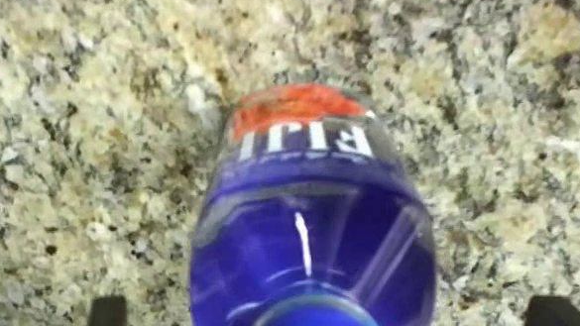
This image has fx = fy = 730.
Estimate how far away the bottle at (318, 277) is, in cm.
18.4
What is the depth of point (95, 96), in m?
0.31
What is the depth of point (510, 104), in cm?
28.9
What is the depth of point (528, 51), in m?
0.28
